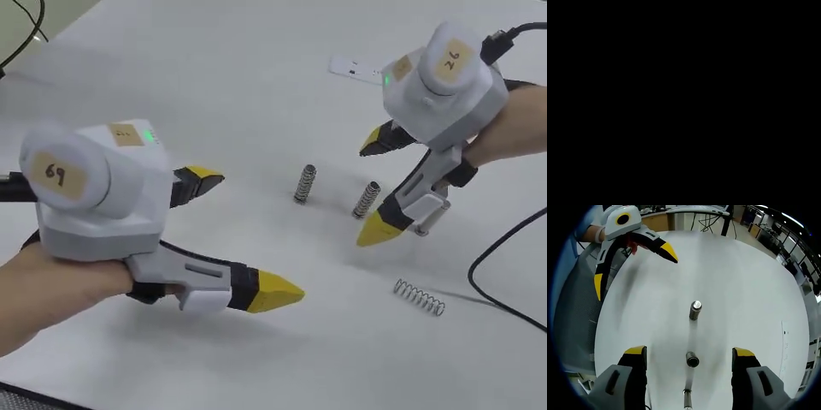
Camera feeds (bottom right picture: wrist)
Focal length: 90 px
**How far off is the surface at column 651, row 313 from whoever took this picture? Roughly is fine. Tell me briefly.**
The distance from the camera to the surface at column 651, row 313 is 175 mm.

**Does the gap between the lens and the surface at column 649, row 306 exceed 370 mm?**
Nope

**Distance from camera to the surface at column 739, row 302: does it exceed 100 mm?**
Yep

